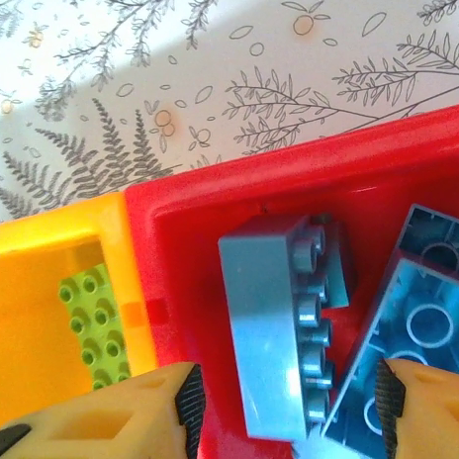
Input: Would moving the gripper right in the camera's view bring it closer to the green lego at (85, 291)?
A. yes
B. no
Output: B
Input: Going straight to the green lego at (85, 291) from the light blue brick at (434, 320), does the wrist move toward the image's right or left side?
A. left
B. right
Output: A
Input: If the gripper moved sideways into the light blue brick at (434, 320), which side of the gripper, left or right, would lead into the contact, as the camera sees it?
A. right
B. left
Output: A
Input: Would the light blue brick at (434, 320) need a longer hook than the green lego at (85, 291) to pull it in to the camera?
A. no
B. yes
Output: A
